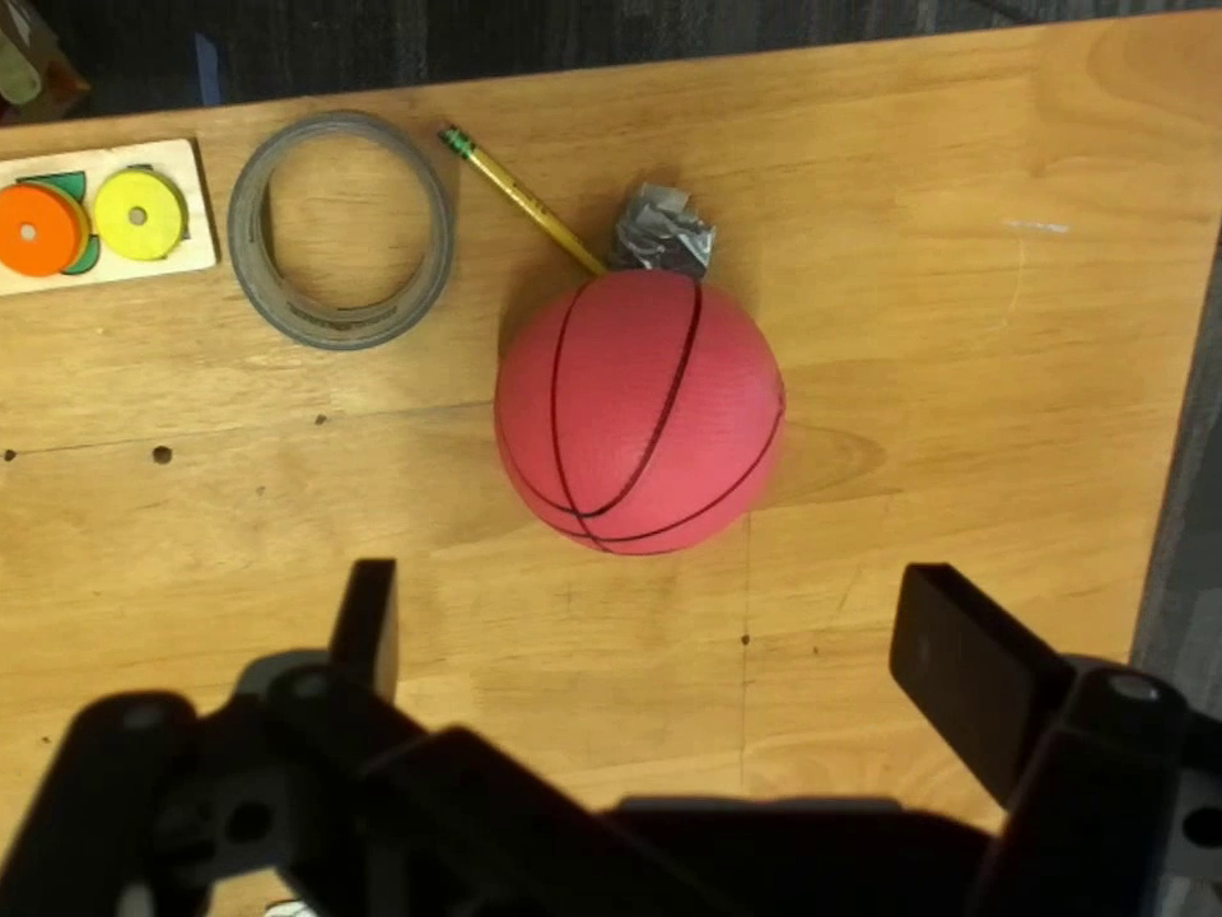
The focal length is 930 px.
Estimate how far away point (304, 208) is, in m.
0.41
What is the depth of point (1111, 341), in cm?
46.9
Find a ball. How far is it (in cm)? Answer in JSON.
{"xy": [642, 392], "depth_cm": 33.8}
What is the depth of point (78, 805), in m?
0.09
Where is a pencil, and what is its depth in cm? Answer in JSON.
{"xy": [455, 138], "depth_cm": 39.8}
